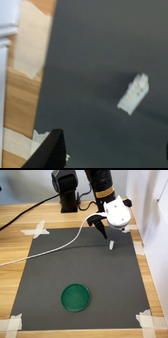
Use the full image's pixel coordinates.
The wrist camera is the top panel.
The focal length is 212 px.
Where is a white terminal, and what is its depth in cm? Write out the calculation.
Position in the image: (133, 93)
Endpoints: (122, 109), (147, 75)
Size in pixels = sqrt((147 - 122)^2 + (109 - 75)^2) = 42 px
Real size: about 3.6 cm
Depth = focal length * real size / size in pixels = 212 * 3.6 / 42 = 18.2 cm
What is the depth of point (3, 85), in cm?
21.2
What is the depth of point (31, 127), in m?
0.228
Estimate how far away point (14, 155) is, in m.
0.246
